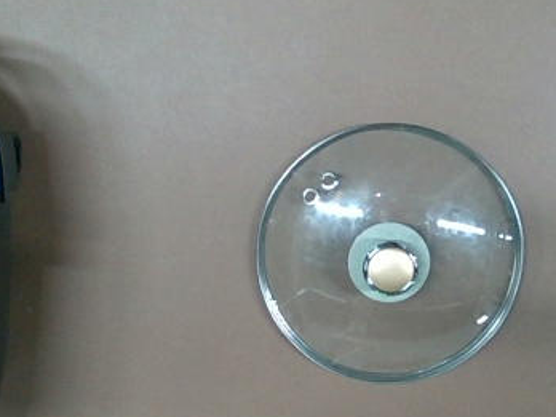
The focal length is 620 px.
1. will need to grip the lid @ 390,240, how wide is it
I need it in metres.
0.243m
